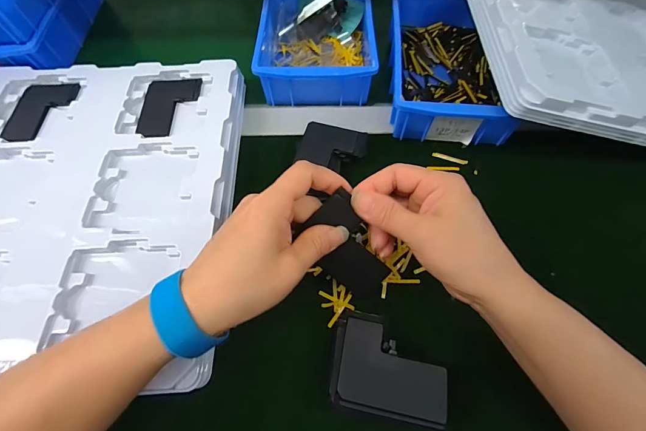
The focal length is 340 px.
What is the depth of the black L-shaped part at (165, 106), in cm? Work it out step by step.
Edge pixels: (136, 132), (201, 79)
Real size ≈ 9.3 cm
Size in pixels = √((201 - 136)² + (132 - 79)²) = 84 px
Depth = focal length · real size / size in pixels = 340 · 9.3 / 84 = 37.6 cm
